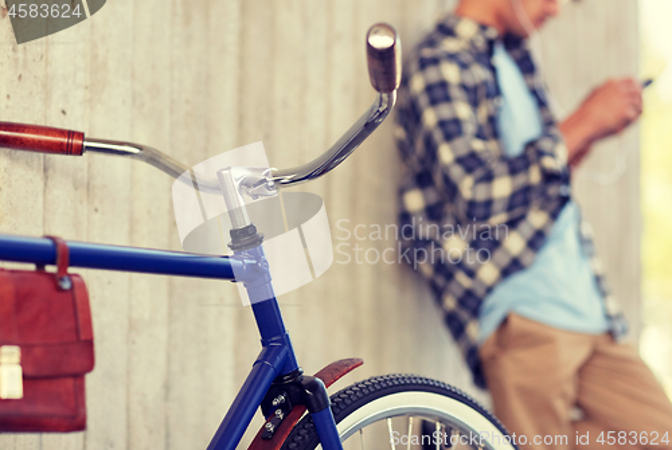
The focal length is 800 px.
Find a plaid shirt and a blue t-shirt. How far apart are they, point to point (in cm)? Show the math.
Plaid shirt: at (476, 179), depth ~ 141.7 cm
Blue t-shirt: at (562, 249), depth ~ 150.9 cm
Offset in the image plane ~ 21.9 cm
Depth offset = 150.9 - 141.7 = 9.2 cm
Straight-line distance = sqrt(offset in the image plane**2 + depth offset**2) = sqrt(21.9**2 + 9.2**2) = 23.8 cm
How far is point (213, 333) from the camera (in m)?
1.332
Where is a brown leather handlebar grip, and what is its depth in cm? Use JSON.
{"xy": [383, 58], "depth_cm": 86.7}
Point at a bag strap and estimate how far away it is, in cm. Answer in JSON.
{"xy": [62, 263], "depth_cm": 87.1}
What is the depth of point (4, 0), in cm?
110.6
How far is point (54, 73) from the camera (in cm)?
116.0
